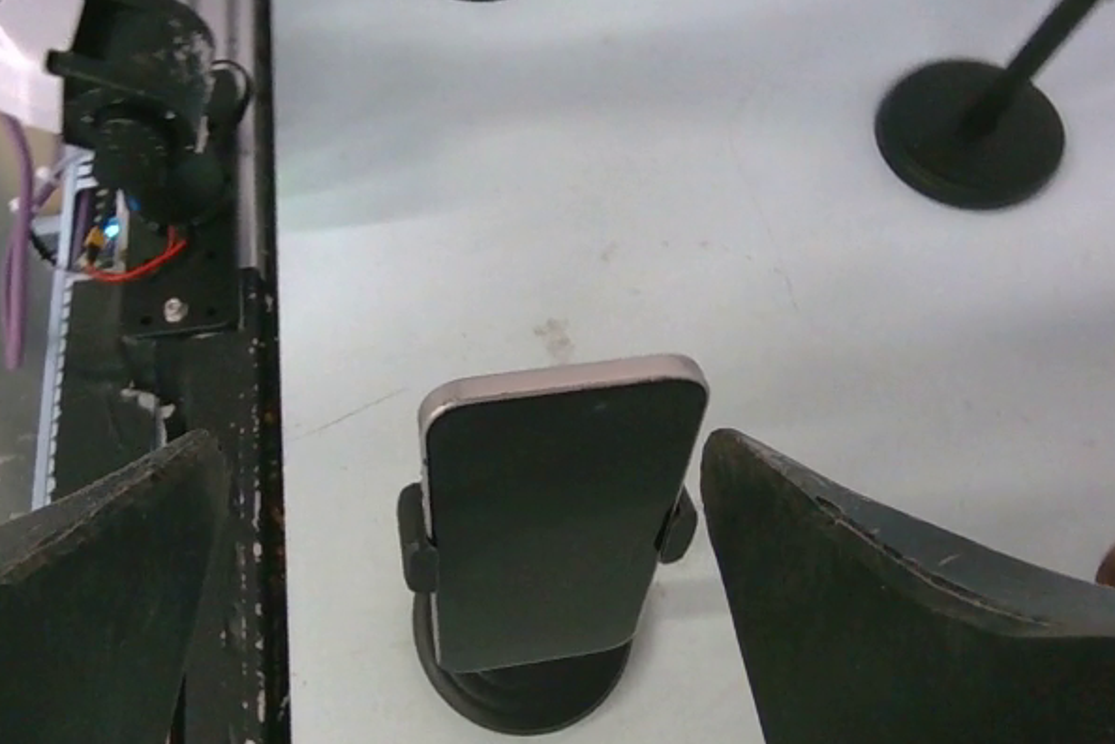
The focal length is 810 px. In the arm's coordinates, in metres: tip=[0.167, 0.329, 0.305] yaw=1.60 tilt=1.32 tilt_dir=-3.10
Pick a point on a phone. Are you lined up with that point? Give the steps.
Phone: pixel (558, 448)
Spot straight below the gripper: (475, 531)
Error right in the picture ≈ 0.021 m
Error up in the picture ≈ 0.015 m
Picture right, in the arm's axes = (cos(yaw), sin(yaw)) = (cos(1.60), sin(1.60)) = (-0.029, 1.000)
Picture up, in the arm's axes = (-sin(yaw), cos(yaw)) = (-1.000, -0.029)
Move = error right × picture right + error up × picture up = 0.021 × (-0.029, 1.000) + 0.015 × (-1.000, -0.029) = (-0.016, 0.021) m
Target = tip + move = (0.167, 0.329) + (-0.016, 0.021) = (0.151, 0.350) m
Length of the move = √((-0.016)² + 0.021²) = 0.026 m
Lined up (within 0.02 m)? 0.026 ≥ 0.02, so no
